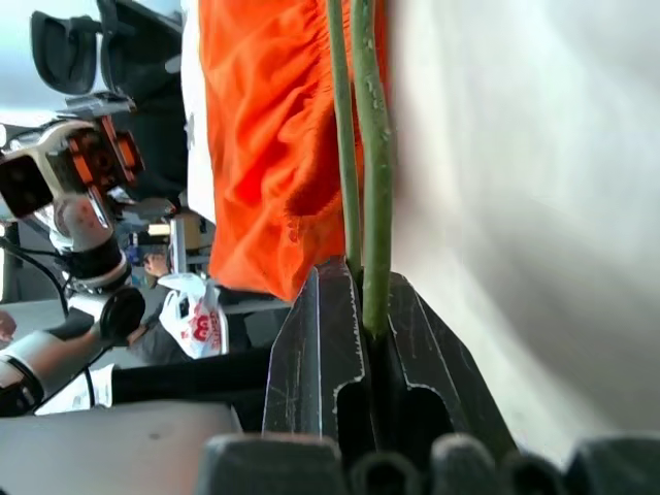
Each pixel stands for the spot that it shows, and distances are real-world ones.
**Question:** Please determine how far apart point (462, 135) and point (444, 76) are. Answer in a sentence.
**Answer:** In the real scene, point (462, 135) and point (444, 76) are separated by 0.022 m, point to point.

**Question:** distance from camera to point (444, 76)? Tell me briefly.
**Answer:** Measured from the camera, point (444, 76) is 0.133 m away.

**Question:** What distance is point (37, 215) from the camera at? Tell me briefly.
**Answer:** Looking through the camera, point (37, 215) is about 0.348 m away.

